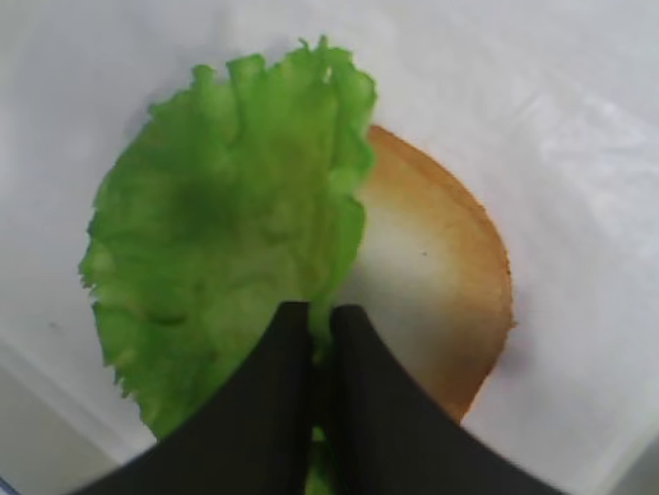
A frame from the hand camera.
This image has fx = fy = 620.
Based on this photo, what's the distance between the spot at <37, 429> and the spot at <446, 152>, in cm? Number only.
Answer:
14.9
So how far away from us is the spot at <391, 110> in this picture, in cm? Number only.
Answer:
16.2
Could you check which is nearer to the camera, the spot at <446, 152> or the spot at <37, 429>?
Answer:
spot at <446, 152>
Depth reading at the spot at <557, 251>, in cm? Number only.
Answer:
15.7
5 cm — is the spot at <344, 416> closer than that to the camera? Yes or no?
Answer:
no
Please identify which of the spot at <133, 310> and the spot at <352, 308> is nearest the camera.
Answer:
spot at <352, 308>
